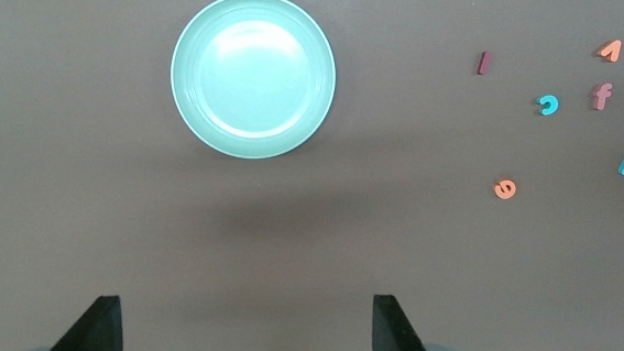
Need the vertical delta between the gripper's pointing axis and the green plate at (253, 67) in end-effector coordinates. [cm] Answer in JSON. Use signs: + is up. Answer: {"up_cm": 12.3}
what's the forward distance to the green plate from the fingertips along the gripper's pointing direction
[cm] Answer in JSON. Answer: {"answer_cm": 37.6}
